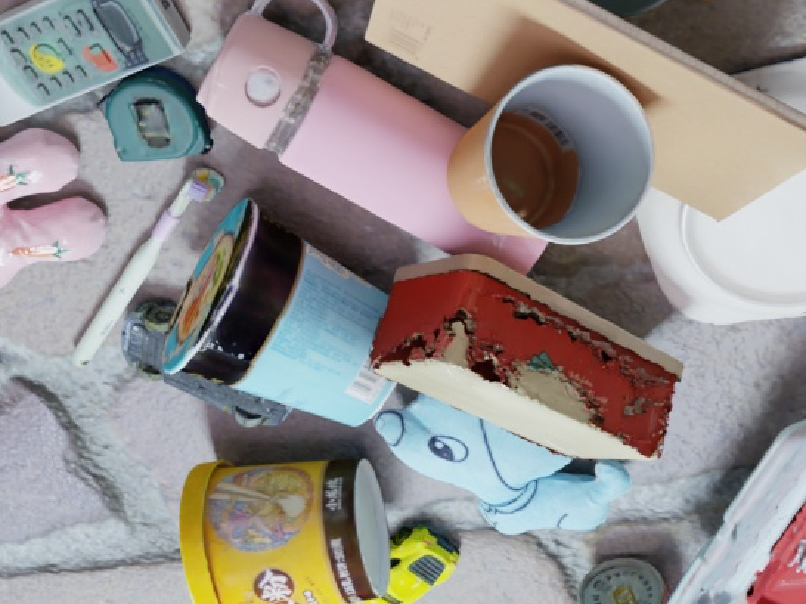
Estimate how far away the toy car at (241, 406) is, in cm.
86.1
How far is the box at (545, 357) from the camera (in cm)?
75.8
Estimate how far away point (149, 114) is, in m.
0.75
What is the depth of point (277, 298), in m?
0.74
